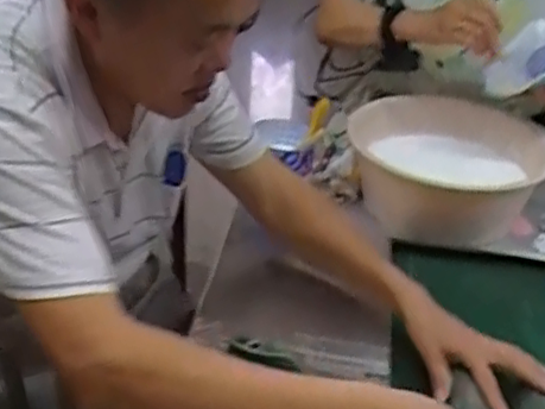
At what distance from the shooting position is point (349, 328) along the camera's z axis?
3.180ft

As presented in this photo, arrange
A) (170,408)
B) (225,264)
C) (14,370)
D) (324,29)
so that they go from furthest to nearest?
1. (324,29)
2. (225,264)
3. (14,370)
4. (170,408)

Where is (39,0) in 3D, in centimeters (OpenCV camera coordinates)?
(-22.6, -19.8, 71.7)

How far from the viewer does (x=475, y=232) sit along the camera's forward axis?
109.9 centimetres

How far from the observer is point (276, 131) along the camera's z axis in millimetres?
1143

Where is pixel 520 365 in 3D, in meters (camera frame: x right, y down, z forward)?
(0.284, 0.184, 0.856)

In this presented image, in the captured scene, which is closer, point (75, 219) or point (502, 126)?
point (75, 219)

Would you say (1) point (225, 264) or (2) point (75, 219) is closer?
(2) point (75, 219)

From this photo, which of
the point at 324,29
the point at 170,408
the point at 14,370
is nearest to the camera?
the point at 170,408

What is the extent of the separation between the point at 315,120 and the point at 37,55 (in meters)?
0.490

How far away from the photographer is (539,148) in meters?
1.106

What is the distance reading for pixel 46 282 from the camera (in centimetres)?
64.3

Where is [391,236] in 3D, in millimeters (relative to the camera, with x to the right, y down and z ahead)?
(177, 47, 1113)

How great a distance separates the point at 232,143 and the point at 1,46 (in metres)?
0.330

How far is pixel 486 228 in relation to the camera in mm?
1101

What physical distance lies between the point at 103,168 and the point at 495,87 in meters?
0.595

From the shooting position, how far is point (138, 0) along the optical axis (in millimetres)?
682

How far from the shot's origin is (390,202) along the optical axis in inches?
44.48

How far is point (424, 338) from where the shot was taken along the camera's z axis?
895mm

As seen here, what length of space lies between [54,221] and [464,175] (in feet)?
2.357

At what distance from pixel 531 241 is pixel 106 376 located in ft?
2.292

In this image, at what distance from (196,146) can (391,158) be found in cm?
37.6

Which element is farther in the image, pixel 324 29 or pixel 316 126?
pixel 324 29
